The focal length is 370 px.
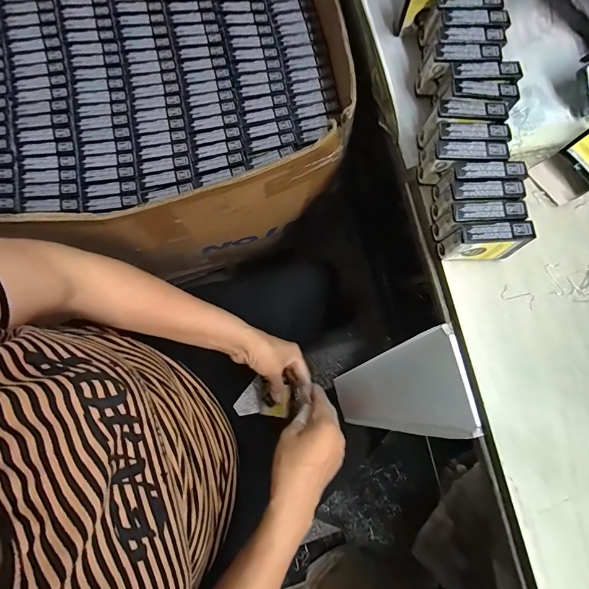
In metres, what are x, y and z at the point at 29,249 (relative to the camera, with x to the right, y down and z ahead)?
(-0.245, -0.041, 0.346)

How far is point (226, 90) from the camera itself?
522mm

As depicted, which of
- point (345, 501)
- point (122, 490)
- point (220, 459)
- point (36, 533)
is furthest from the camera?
point (345, 501)

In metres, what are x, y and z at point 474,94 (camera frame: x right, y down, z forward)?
(0.182, -0.202, 0.372)

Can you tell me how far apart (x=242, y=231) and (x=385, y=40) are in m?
0.343

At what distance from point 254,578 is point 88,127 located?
55.9 centimetres

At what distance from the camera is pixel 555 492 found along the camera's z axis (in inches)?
13.74

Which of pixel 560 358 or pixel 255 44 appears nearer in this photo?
pixel 560 358

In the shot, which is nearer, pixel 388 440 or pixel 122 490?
pixel 122 490

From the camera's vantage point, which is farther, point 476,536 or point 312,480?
point 476,536

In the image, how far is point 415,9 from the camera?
0.415m

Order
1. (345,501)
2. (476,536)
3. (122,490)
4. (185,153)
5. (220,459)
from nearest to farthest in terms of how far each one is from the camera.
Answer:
(122,490), (220,459), (185,153), (476,536), (345,501)

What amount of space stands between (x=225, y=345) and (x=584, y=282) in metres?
0.416

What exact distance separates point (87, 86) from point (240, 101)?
0.207m

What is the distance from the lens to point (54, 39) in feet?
1.707

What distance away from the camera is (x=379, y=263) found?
3.198ft

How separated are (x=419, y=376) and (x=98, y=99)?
0.551 meters

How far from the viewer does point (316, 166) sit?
19.60 inches

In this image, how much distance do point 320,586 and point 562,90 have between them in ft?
3.697

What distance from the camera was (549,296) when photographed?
1.283 ft

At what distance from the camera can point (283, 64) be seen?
1.760 ft

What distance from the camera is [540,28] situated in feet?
1.503

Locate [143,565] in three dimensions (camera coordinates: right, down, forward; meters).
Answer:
(-0.100, 0.180, 0.244)
